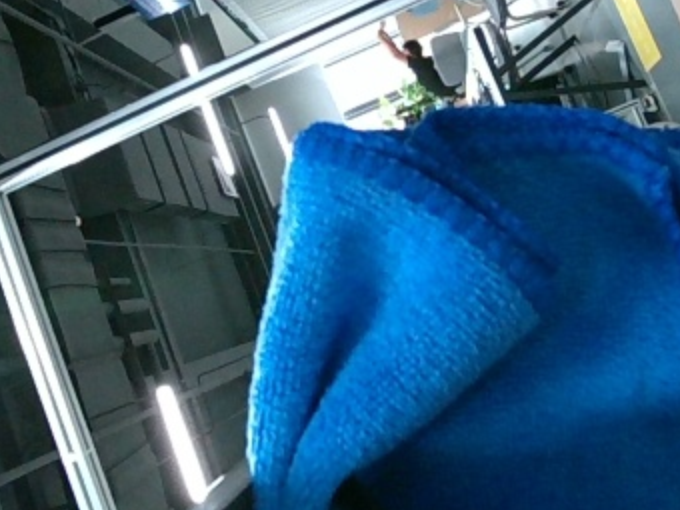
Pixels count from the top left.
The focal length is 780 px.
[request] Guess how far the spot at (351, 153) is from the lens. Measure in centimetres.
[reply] about 12.2 cm
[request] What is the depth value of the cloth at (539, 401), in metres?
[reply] about 0.131 m
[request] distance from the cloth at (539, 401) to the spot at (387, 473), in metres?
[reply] about 0.028 m
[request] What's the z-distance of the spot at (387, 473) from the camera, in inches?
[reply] about 5.1 in
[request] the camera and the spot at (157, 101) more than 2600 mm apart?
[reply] no
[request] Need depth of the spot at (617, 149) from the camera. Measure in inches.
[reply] about 5.1 in
